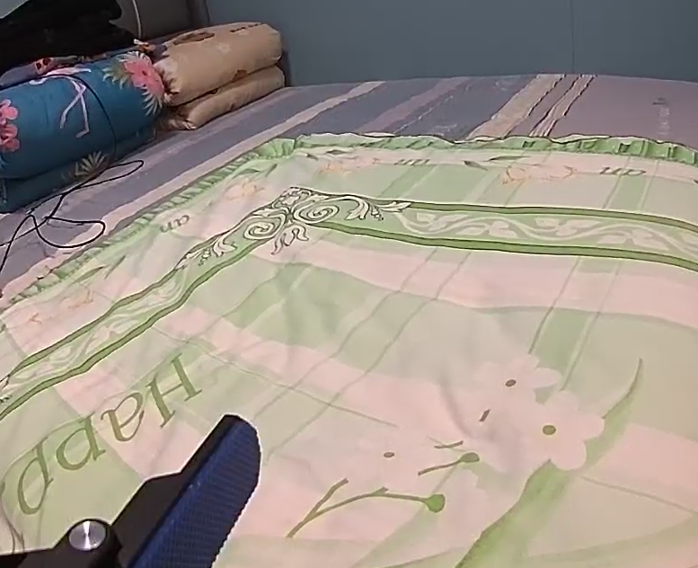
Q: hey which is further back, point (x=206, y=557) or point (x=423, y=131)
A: point (x=423, y=131)
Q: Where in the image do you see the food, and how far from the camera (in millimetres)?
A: not found
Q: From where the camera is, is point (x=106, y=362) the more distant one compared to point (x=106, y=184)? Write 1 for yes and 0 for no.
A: 0
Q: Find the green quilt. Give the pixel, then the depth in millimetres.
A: (x=449, y=325), 496 millimetres
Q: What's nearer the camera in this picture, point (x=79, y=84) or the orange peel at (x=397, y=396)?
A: no orange peel in this image
